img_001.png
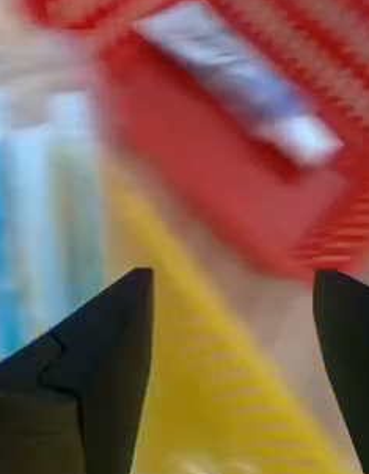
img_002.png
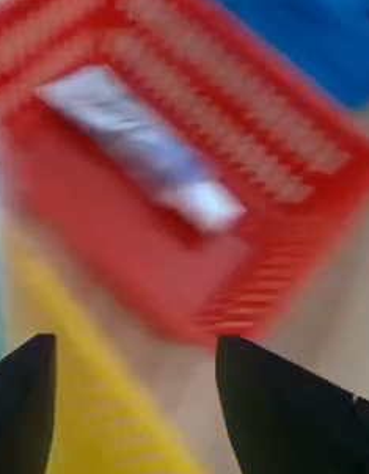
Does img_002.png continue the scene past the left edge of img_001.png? No
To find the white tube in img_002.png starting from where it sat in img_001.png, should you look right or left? Left
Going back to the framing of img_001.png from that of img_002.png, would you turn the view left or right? Left
